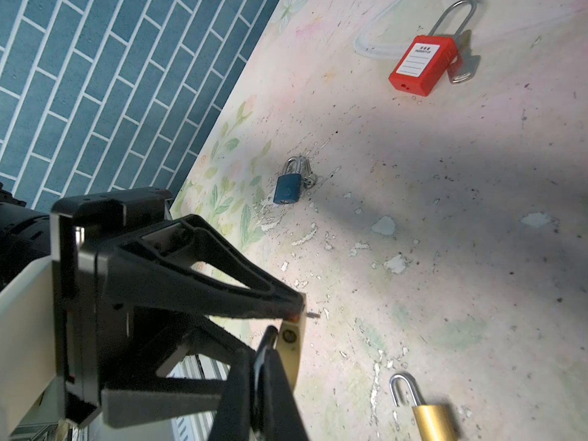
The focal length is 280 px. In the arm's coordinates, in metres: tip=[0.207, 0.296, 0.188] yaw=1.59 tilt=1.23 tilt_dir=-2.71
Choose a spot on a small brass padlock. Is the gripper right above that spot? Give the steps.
Small brass padlock: at (431, 424)
Going straight down, the gripper lands at: (437, 380)
Error right in the picture ≈ -0.008 m
Error up in the picture ≈ -0.024 m
Picture right, in the arm's axes = (cos(yaw), sin(yaw)) = (cos(1.59), sin(1.59)) = (-0.019, 1.000)
Picture up, in the arm's axes = (-sin(yaw), cos(yaw)) = (-1.000, -0.019)
Move = error right × picture right + error up × picture up = -0.008 × (-0.019, 1.000) + (-0.024) × (-1.000, -0.019) = (0.024, -0.008) m
Goal = tip + move = (0.207, 0.296) + (0.024, -0.008) = (0.231, 0.288) m
Distance to move = √(0.024² + (-0.008)²) = 0.025 m
Lined up (within 0.02 m)? 0.025 ≥ 0.02, so no
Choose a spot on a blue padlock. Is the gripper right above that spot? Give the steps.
Blue padlock: at (297, 179)
Going straight down, the gripper lands at: (437, 380)
Error right in the picture ≈ -0.088 m
Error up in the picture ≈ 0.212 m
Picture right, in the arm's axes = (cos(yaw), sin(yaw)) = (cos(1.59), sin(1.59)) = (-0.019, 1.000)
Picture up, in the arm's axes = (-sin(yaw), cos(yaw)) = (-1.000, -0.019)
Move = error right × picture right + error up × picture up = -0.088 × (-0.019, 1.000) + 0.212 × (-1.000, -0.019) = (-0.210, -0.092) m
Goal = tip + move = (0.207, 0.296) + (-0.210, -0.092) = (-0.003, 0.204) m
Distance to move = √((-0.210)² + (-0.092)²) = 0.229 m
Lined up (within 0.02 m)? 0.229 ≥ 0.02, so no
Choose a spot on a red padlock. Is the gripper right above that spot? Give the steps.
Red padlock: at (433, 53)
Going straight down, the gripper lands at: (437, 380)
Error right in the picture ≈ 0.088 m
Error up in the picture ≈ 0.242 m
Picture right, in the arm's axes = (cos(yaw), sin(yaw)) = (cos(1.59), sin(1.59)) = (-0.019, 1.000)
Picture up, in the arm's axes = (-sin(yaw), cos(yaw)) = (-1.000, -0.019)
Move = error right × picture right + error up × picture up = 0.088 × (-0.019, 1.000) + 0.242 × (-1.000, -0.019) = (-0.244, 0.083) m
Goal = tip + move = (0.207, 0.296) + (-0.244, 0.083) = (-0.037, 0.379) m
Distance to move = √((-0.244)² + 0.083²) = 0.258 m
Lined up (within 0.02 m)? 0.258 ≥ 0.02, so no
